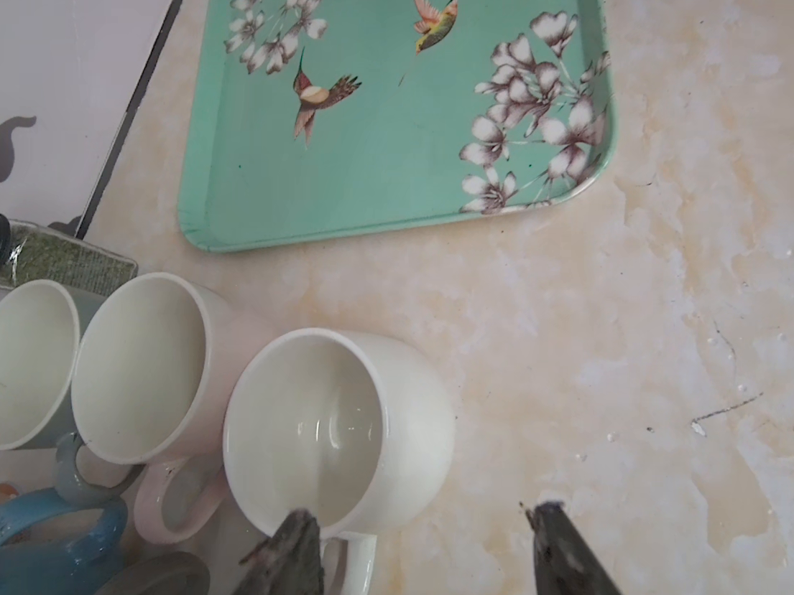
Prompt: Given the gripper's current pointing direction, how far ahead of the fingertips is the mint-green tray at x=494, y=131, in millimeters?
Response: ~247 millimeters

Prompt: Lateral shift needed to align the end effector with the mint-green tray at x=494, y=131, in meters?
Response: right 0.052 meters

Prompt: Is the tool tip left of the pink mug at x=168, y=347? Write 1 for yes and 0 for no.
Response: 0

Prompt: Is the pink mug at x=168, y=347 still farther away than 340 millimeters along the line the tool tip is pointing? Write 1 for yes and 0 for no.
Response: 0

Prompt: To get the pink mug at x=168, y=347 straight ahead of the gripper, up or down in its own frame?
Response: down

